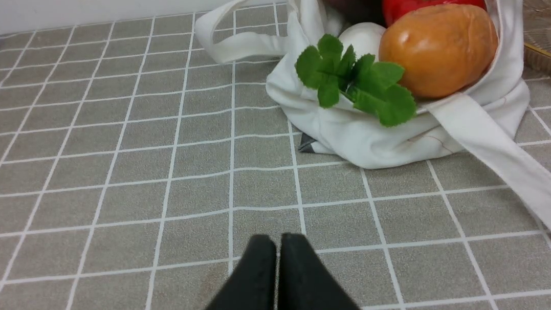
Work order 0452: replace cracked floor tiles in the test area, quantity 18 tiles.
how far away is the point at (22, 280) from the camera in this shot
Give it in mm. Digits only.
279
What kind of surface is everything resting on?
A grey tiled surface with pale lines
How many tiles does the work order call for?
18 tiles
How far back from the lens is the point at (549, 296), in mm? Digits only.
254
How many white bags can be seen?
There is one white bag.
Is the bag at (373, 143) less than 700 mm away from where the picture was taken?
Yes
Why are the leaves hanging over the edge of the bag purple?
The leaves aren't purple; they are green.
